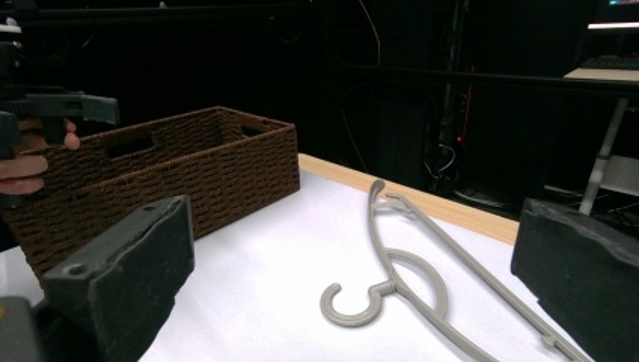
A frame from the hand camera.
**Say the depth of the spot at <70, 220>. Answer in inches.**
The spot at <70, 220> sits about 14.4in away.

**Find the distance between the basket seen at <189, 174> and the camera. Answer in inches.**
Approximately 17.4in.

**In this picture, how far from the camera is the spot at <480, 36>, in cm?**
145.5cm.

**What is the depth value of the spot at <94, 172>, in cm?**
Somewhere near 58.0cm.

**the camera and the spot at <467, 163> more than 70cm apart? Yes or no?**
Yes.

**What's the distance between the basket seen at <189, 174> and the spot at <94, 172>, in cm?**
Best guess: 26.4cm.

